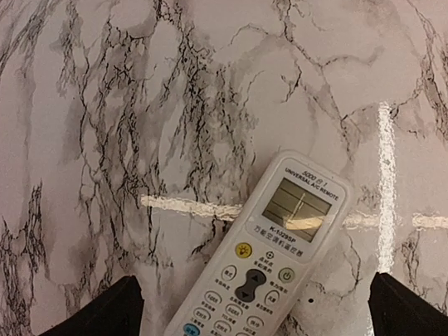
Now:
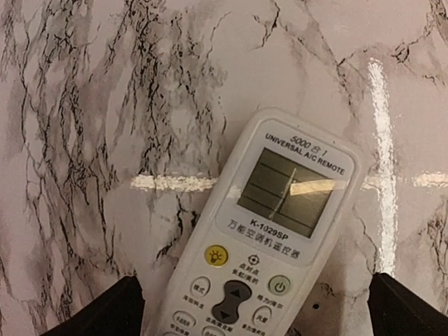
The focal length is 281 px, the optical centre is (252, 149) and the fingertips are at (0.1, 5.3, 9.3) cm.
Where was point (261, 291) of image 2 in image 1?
[273, 278]
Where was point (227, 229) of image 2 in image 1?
[253, 232]
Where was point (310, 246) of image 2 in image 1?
[310, 248]
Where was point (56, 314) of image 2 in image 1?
[91, 296]
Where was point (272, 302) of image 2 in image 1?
[280, 287]
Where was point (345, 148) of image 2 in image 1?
[340, 182]
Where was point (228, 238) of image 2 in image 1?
[253, 238]
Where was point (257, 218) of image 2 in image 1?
[275, 226]
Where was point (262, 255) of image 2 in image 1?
[276, 252]
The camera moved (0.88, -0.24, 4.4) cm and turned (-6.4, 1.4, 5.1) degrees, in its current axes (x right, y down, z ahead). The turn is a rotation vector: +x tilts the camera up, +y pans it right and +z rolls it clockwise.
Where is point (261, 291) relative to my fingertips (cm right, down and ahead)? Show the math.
In image 1: (273, 278)
Lens distortion: large, but it has little effect on this depth
With the camera's turn undone = (273, 278) rotated by (6.4, -1.4, -5.1) degrees = (275, 240)
Shift in y = 240 − 291 = -51 px
Pixels from centre = 240 − 149 = 91 px
Depth = (focal length × move down − pixels from centre × move ahead) ÷ shift = (281 × (-0.24) − 91 × 4.4) ÷ (-51) = (-67.44 − 400.4) ÷ (-51) = -467.84 ÷ (-51) = 9.2 cm
Right of the camera ≈ 0.3 cm
Down from the camera ≈ 5.1 cm
Offset = (right, down, depth) − fingertips = (0.3, 5.1, 9.2) − (0.1, 5.3, 9.3) = (0.2, -0.2, -0.1) cm
Is that point where the fingertips would close? yes
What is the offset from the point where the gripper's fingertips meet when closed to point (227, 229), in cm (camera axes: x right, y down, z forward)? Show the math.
In image 1: (253, 232)
Lens distortion: small
With the camera's turn undone = (253, 232) rotated by (6.4, -1.4, -5.1) degrees = (252, 199)
Shift in y = 199 − 229 = -30 px
Pixels from centre = 199 − 149 = 50 px
Depth = (focal length × move down − pixels from centre × move ahead) ÷ shift = (281 × (-0.24) − 50 × 4.4) ÷ (-30) = (-67.44 − 220) ÷ (-30) = -287.44 ÷ (-30) = 9.6 cm
Right of the camera = (x − centre x) × depth ÷ focal length = (227 − 252) × 9.6 ÷ 281 = -0.9 cm
Down from the camera = (y − centre y) × depth ÷ focal length = (229 − 149) × 9.6 ÷ 281 = 2.7 cm
Offset = (right, down, depth) − fingertips = (-0.9, 2.7, 9.6) − (0.1, 5.3, 9.3) = (-1.0, -2.6, 0.3) cm
Is that point where the fingertips would close? no
